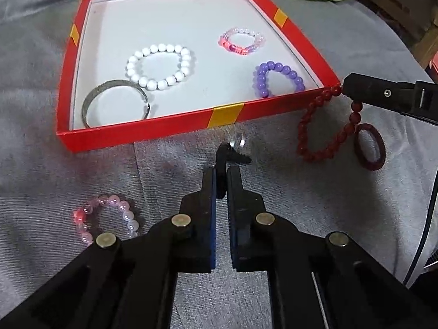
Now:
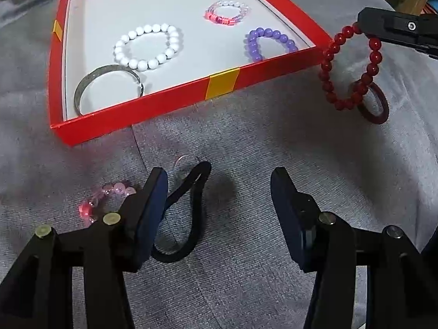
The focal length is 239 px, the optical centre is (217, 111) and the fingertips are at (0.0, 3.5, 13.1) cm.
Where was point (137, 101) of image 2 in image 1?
[141, 123]
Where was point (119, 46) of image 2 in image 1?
[132, 62]
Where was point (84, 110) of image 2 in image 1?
[90, 121]
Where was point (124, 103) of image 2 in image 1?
[128, 123]
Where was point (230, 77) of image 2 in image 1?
[233, 110]
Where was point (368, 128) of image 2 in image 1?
[362, 174]
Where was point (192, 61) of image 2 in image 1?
[200, 87]
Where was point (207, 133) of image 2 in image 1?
[204, 161]
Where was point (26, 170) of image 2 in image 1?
[27, 167]
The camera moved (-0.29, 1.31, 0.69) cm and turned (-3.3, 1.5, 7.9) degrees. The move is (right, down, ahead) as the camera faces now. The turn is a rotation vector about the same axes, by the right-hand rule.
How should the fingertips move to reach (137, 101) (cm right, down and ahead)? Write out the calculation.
In image 1: (141, 123)
Lens distortion: too large to triangulate
Estimated depth ≈ 15.8 cm
Right of the camera ≈ -5.5 cm
Down from the camera ≈ -0.7 cm
Offset = (right, down, depth) − fingertips = (-5.5, -0.7, 15.8) − (0.0, 3.5, 13.1) = (-5.5, -4.2, 2.7) cm
Between the fingers? no
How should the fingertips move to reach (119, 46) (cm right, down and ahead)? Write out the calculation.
In image 1: (132, 62)
Lens distortion: too large to triangulate
Estimated depth ≈ 21.4 cm
Right of the camera ≈ -9.6 cm
Down from the camera ≈ -6.3 cm
Offset = (right, down, depth) − fingertips = (-9.6, -6.3, 21.4) − (0.0, 3.5, 13.1) = (-9.6, -9.8, 8.3) cm
Between the fingers? no
